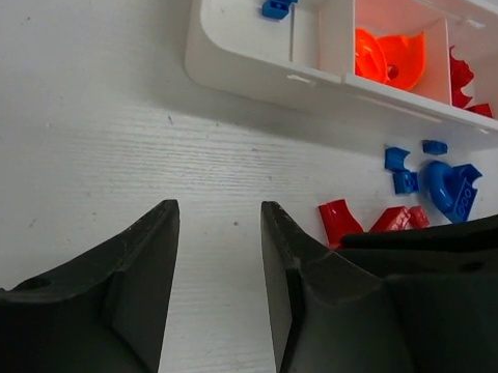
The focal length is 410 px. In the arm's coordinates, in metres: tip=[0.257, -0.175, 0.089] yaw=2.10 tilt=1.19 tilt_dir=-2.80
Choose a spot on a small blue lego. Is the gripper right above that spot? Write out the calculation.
Small blue lego: at (436, 148)
Going straight down, the gripper lands at: (167, 231)
Offset right in the picture ≈ 0.208 m
Offset up in the picture ≈ 0.070 m
Picture right, in the arm's axes = (cos(yaw), sin(yaw)) = (cos(2.10), sin(2.10)) = (-0.505, 0.863)
Picture up, in the arm's axes = (-sin(yaw), cos(yaw)) = (-0.863, -0.505)
Move = offset right × picture right + offset up × picture up = 0.208 × (-0.505, 0.863) + 0.070 × (-0.863, -0.505) = (-0.165, 0.144) m
Goal = tip + move = (0.257, -0.175) + (-0.165, 0.144) = (0.092, -0.031) m
Distance to move = √((-0.165)² + 0.144²) = 0.219 m
Lined up (within 0.02 m)? 0.219 ≥ 0.02, so no
